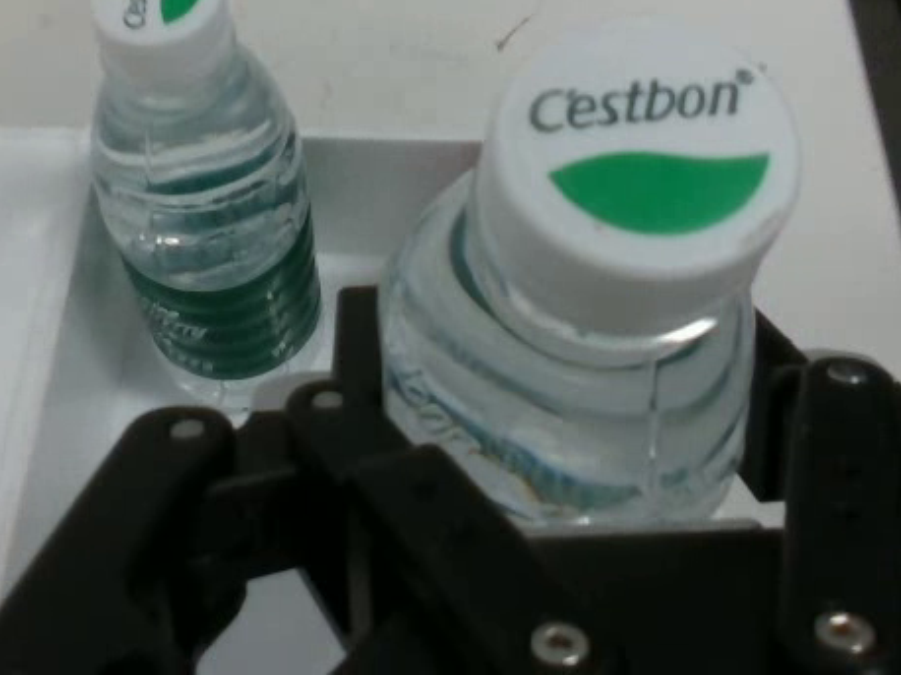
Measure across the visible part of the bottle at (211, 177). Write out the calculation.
Physical size ≈ 5.8 cm
Edge pixels: (98, 195), (304, 164)
Size in pixels = sqrt((304 - 98)^2 + (195 - 164)^2) = 208 px
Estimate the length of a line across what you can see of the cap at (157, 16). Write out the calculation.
Physical size ≈ 3.1 cm
Edge pixels: (95, 29), (226, 2)
Size in pixels = sqrt((226 - 95)^2 + (29 - 2)^2) = 134 px
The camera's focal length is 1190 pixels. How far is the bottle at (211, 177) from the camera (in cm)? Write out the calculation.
Depth = focal length * physical size / size in pixels = 1190 * 5.8 / 208 = 33.2 cm
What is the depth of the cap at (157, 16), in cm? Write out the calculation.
Depth = focal length * physical size / size in pixels = 1190 * 3.1 / 134 = 27.5 cm
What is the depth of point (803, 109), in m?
0.491
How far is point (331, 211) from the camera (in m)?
0.430
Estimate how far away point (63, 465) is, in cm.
36.7
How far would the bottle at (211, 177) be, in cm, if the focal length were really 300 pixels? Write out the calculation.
Depth = focal length * physical size / size in pixels = 300 * 5.8 / 208 = 8.4 cm
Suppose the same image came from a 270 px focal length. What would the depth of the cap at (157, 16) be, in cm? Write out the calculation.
Depth = focal length * physical size / size in pixels = 270 * 3.1 / 134 = 6.2 cm
